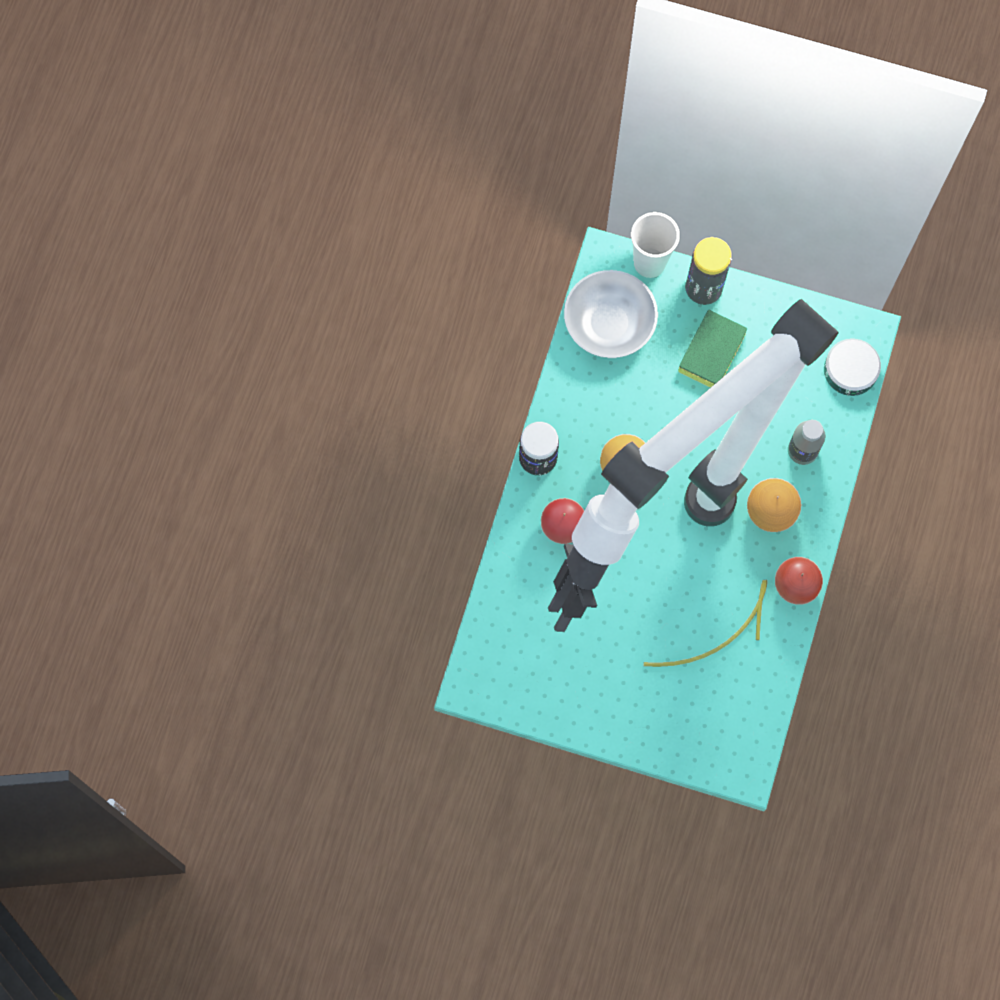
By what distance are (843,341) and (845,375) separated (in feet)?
0.18

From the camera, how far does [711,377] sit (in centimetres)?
333.6

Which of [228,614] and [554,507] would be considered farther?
[228,614]

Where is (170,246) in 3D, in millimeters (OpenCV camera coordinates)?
(-641, -493, 4197)

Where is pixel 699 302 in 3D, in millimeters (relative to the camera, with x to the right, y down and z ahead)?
(313, -310, 3387)

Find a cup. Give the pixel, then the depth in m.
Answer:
(653, 243), 3.405 m

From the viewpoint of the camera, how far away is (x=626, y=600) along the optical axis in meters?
3.27

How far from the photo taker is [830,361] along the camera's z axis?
131.40 inches

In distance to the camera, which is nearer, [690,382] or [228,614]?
[690,382]

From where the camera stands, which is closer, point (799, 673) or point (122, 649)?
point (799, 673)

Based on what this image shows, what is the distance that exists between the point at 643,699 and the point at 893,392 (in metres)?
1.16

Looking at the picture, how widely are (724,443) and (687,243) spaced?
3.299 feet

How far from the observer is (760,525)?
3.26m

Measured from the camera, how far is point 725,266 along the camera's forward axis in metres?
3.27

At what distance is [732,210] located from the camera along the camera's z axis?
3804 millimetres

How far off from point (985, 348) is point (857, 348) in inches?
35.08

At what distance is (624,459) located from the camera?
2770 millimetres

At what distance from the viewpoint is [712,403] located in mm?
2773
